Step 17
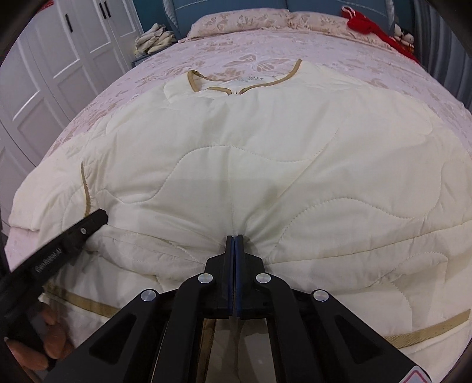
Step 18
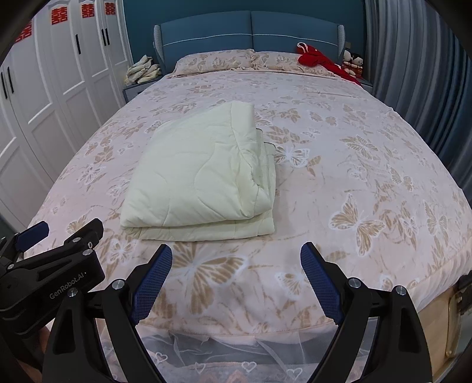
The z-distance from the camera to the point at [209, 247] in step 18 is 291 mm.
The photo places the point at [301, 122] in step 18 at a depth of 561 mm.
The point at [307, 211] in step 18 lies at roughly 327 mm from the camera.
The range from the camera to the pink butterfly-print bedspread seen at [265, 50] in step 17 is 381 mm.
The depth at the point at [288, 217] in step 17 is 105 mm.
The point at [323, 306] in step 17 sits 58 mm from the camera.
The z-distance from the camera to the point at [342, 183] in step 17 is 98 mm.
